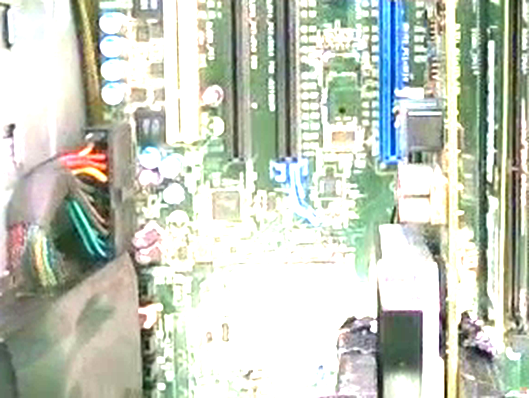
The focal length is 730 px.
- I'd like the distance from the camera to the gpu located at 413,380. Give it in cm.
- 13.6 centimeters.
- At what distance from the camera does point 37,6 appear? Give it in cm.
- 26.2 centimeters.
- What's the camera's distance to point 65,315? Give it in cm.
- 22.8 centimeters.
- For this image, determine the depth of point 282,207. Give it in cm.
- 29.8 centimeters.
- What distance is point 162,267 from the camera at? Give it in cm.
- 30.9 centimeters.
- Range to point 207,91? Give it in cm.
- 28.7 centimeters.
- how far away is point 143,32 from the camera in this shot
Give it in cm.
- 29.2 centimeters.
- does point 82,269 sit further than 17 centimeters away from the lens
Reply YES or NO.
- YES.
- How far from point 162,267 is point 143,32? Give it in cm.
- 9.5 centimeters.
